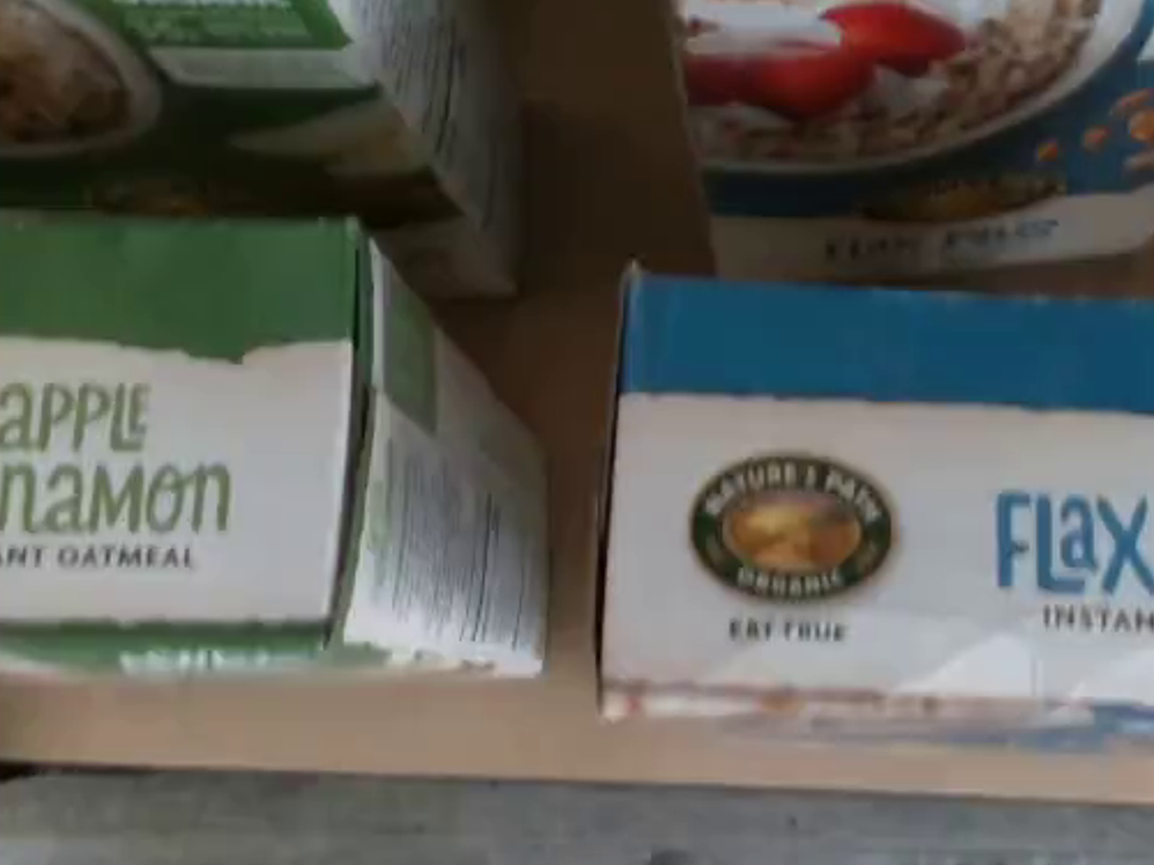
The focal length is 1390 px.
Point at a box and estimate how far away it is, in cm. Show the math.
Position in the image: (255, 471)
Edge pixels: (266, 222), (266, 667)
Size in pixels = 667 - 222 = 445 px
Actual size ~ 6.6 cm
Depth = focal length * actual size / size in pixels = 1390 * 6.6 / 445 = 20.6 cm
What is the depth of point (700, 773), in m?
0.394
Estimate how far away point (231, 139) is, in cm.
29.3
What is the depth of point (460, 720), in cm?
39.5
